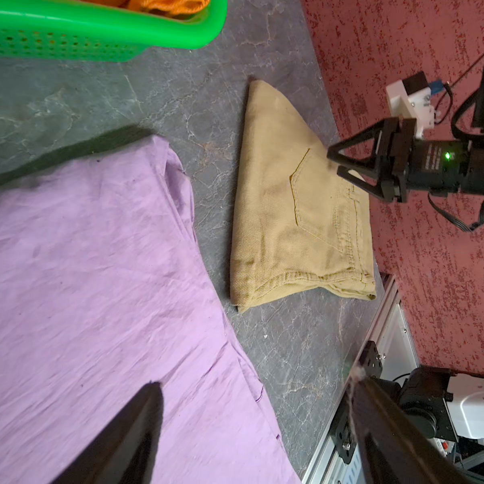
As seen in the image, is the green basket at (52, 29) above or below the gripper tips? above
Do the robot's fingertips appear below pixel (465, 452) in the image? no
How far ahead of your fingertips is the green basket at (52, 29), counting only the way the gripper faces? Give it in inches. 4.0
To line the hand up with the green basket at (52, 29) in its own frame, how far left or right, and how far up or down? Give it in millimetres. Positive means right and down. [-103, -115]
